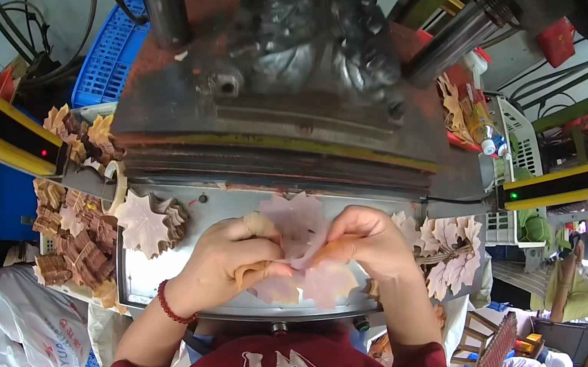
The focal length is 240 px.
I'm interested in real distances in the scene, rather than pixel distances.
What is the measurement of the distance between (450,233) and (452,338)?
584 mm

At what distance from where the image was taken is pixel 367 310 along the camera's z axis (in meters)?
0.361

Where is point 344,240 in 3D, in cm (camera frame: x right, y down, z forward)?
(5.1, 5.7, 23.0)

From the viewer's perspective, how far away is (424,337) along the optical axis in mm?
240

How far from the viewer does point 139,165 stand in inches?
11.00

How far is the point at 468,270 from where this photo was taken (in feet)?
1.261

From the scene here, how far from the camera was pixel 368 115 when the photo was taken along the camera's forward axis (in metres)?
0.234

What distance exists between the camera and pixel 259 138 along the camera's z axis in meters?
0.268

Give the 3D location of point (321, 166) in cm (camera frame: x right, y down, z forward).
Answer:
(3.6, -2.3, 31.5)

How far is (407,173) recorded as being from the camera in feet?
1.116

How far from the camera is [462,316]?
584mm

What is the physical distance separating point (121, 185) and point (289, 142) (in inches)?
9.62

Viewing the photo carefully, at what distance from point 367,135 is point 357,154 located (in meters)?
0.030

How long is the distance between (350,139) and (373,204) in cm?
16.9

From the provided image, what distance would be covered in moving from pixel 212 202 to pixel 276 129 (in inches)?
6.06

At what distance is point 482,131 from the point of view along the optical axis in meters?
0.365

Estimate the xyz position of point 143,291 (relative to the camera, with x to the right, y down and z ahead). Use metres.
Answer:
(-0.233, 0.160, 0.280)
